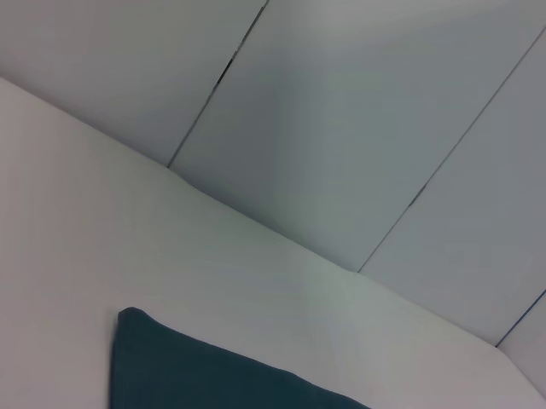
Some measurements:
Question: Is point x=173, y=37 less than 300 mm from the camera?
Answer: Nope

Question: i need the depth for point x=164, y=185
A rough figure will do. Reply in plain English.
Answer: It's roughly 774 mm from the lens.

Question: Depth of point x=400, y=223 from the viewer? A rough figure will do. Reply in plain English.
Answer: It's 947 mm away.

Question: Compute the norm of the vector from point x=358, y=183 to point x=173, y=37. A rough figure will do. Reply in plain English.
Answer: The distance is about 387 mm.

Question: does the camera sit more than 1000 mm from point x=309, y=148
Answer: Nope

